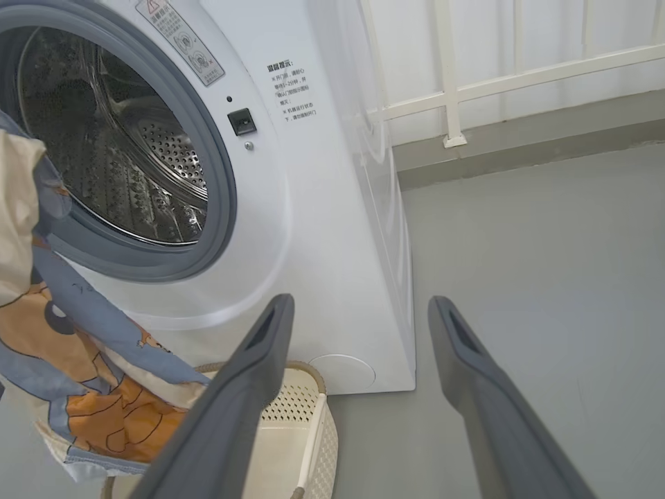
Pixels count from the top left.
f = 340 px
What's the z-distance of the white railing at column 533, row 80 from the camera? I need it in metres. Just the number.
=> 0.913
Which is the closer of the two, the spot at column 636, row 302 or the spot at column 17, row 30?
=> spot at column 17, row 30
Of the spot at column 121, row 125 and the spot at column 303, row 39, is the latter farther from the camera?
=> no
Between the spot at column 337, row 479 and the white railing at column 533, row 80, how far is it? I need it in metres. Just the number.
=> 1.074
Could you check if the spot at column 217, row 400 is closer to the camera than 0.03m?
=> no
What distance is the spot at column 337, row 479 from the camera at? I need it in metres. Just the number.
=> 0.468
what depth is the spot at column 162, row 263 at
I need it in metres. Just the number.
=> 0.471
